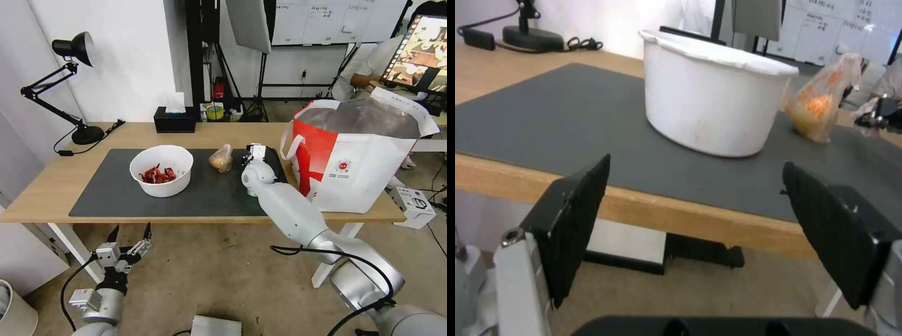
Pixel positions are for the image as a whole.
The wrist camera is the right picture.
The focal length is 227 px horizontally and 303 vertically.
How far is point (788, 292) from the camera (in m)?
1.230
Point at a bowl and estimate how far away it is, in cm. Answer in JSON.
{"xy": [713, 100], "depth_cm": 26.8}
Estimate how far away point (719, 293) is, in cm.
114.9
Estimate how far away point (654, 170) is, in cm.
24.5
